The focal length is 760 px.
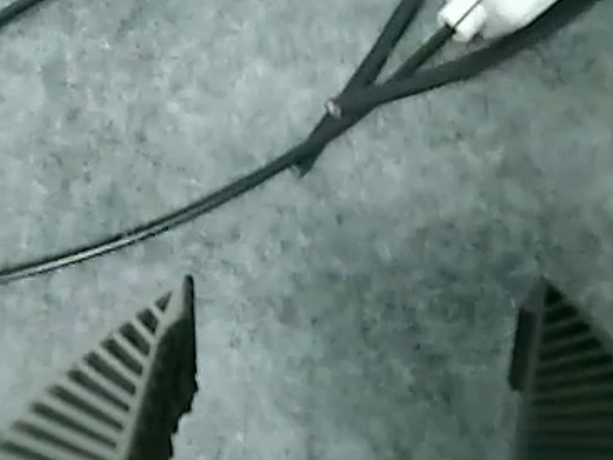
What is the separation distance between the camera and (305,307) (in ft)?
0.51

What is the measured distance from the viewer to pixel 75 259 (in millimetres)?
155

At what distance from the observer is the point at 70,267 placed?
157 mm

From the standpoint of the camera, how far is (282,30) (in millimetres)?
163

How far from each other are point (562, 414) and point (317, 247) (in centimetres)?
7.3

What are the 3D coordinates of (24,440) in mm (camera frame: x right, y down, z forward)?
(-32, 24, 86)

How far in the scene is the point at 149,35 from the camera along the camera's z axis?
6.42 inches

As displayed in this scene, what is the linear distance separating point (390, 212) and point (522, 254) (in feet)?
0.09

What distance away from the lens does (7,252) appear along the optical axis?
157 millimetres

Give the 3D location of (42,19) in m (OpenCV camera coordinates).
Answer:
(-0.059, -0.047, 0.163)

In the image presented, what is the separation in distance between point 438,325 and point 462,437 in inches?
0.83

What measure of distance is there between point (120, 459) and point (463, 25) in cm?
10.9

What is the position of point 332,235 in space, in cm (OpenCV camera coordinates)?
(0.5, 0.1, 15.7)

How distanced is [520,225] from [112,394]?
0.10 meters

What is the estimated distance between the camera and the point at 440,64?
16.1cm

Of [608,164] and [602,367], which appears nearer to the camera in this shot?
[602,367]

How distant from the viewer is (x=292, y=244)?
0.16 meters

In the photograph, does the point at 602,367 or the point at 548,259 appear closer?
the point at 602,367

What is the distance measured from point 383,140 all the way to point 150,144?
5.0cm

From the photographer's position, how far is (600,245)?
0.513 feet
